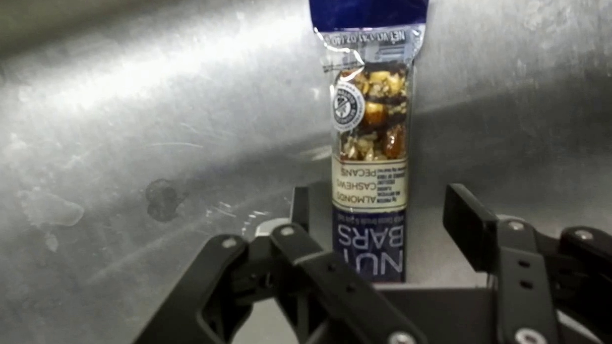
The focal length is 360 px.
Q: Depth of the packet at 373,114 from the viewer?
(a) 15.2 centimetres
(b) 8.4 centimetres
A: (a)
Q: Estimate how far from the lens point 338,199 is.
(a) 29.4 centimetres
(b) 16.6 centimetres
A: (b)
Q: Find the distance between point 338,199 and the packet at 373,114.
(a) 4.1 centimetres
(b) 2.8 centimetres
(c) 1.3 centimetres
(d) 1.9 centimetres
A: (a)
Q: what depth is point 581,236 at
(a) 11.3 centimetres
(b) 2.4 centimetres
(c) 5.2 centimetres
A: (a)
